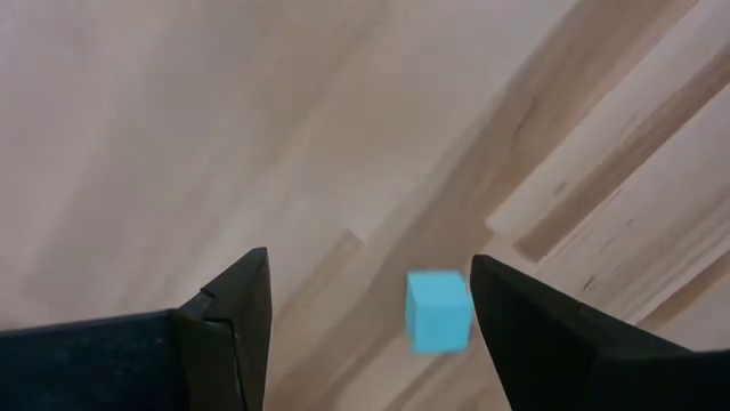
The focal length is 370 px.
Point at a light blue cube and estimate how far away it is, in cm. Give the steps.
Position in the image: (439, 304)
Opposite edges: (439, 271), (439, 352)
Span in the image = 352 - 271 = 81 px
True span: about 4.3 cm
Depth = focal length * true span / span in the image = 370 * 4.3 / 81 = 19.6 cm
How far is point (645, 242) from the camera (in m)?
0.214
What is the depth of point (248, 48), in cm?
16.0
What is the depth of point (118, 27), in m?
0.153
